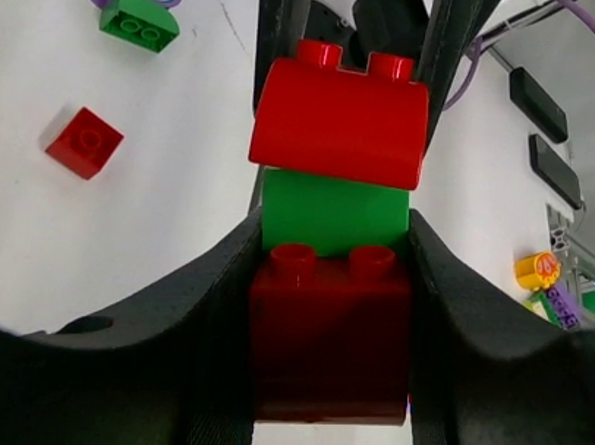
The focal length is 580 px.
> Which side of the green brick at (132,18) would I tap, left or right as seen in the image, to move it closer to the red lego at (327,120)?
Left
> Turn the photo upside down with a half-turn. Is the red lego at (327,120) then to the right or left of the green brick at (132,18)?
Left
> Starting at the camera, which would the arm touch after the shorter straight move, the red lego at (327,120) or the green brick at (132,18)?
The red lego
